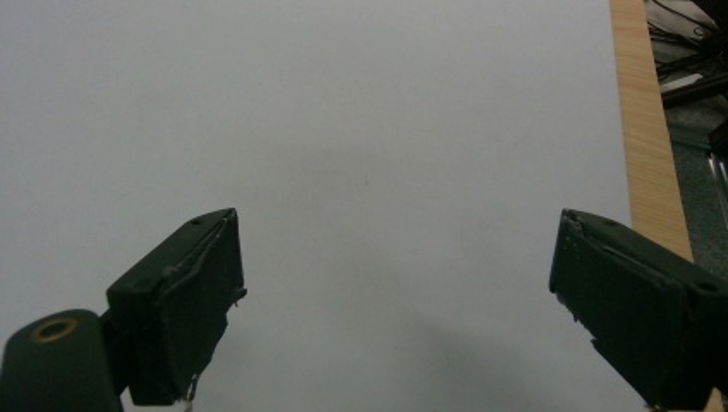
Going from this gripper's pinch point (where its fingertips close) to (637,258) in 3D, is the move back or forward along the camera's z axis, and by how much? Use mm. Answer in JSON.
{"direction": "back", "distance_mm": 42}

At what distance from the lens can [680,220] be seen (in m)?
0.181

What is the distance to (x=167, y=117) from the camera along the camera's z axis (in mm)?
182

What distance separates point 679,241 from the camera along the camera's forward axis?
0.573 feet

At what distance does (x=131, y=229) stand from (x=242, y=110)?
7.6 centimetres

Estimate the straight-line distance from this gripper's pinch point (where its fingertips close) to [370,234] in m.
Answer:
0.041

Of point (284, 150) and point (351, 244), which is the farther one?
point (284, 150)

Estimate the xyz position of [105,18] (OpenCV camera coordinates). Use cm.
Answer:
(-15.8, -11.5, 22.7)

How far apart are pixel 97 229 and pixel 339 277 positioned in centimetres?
9.8

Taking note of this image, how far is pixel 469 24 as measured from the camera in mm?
241

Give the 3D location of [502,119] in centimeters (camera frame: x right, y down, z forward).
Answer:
(7.2, -4.5, 19.4)

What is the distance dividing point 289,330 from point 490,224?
3.62 inches

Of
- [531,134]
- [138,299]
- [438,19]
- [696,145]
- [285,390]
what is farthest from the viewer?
[696,145]

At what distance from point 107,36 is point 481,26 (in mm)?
228

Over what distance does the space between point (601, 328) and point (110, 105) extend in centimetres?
22.0

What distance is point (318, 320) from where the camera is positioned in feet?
0.436

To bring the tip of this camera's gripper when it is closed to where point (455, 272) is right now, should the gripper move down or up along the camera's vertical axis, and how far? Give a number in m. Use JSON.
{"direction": "down", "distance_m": 0.019}

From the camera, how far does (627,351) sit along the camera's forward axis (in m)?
0.071

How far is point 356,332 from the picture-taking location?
131mm

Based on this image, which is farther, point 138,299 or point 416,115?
point 416,115

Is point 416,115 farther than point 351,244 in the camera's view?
Yes

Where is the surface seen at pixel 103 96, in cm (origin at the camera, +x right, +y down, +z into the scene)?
(-13.2, -5.5, 18.8)

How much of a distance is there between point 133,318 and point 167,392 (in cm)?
1.6

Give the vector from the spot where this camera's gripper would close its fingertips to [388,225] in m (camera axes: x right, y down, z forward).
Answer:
(0.002, 0.002, 0.043)

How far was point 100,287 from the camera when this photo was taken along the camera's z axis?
0.441ft

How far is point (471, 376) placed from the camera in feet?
0.413

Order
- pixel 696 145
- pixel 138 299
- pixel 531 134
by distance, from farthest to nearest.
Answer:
pixel 696 145 > pixel 531 134 > pixel 138 299
